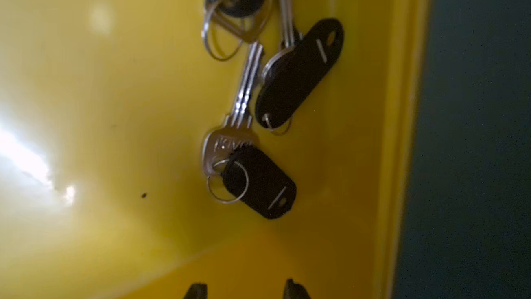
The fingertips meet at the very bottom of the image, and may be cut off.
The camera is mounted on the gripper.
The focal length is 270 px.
how far till the fingertips are even with the silver key at (236, 134)
Measure in cm. Leave out the unit. Answer: 4.0
sideways move needed to align with the silver key at (236, 134)? Measure in cm. Leave out the unit. Count right as positive. Answer: -0.5
